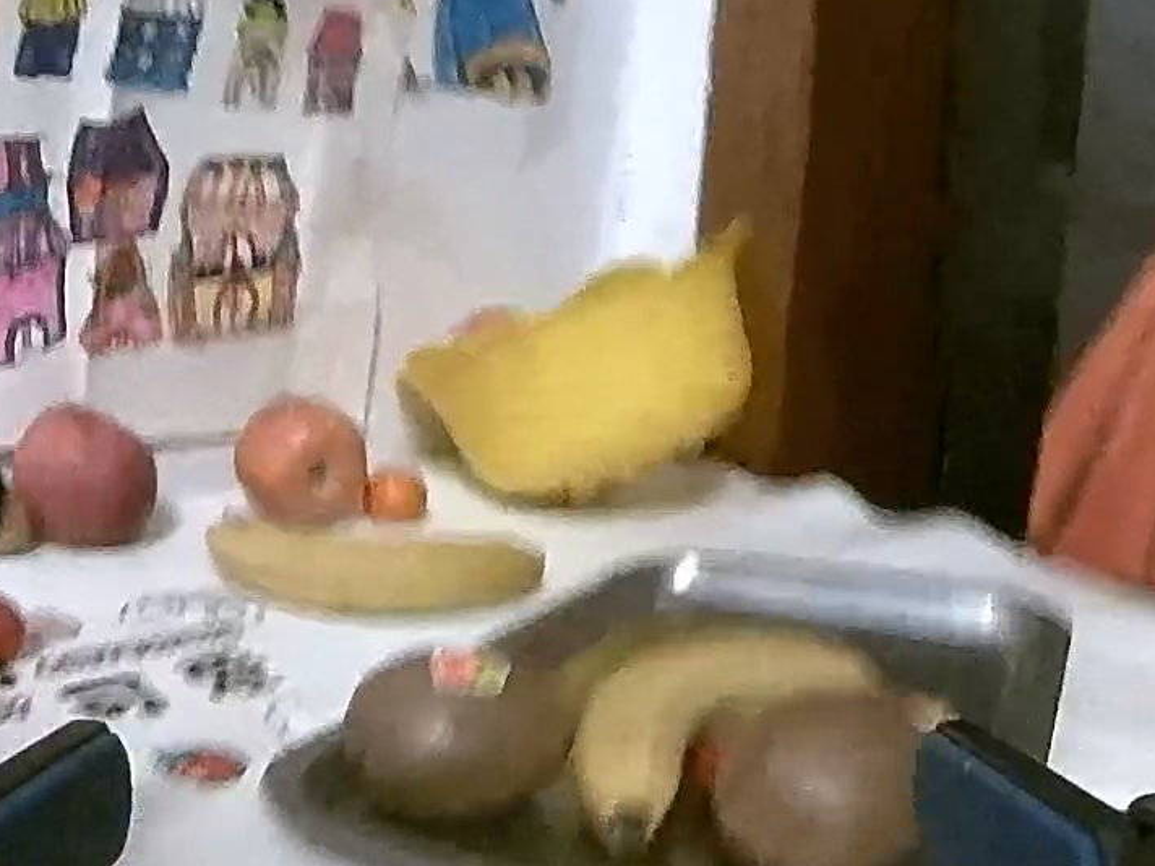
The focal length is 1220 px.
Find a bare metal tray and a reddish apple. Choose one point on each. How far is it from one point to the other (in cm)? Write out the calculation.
Bare metal tray: at (972, 643), depth ≈ 48.4 cm
Reddish apple: at (80, 467), depth ≈ 52.7 cm
Gap in the image plane ≈ 39.7 cm
Depth gap = 52.7 − 48.4 = 4.3 cm
Distance = √(gap in the image plane² + depth gap²) = √(39.7² + 4.3²) = 39.9 cm
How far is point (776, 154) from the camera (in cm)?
77.4
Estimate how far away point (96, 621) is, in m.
0.456
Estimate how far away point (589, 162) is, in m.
0.830
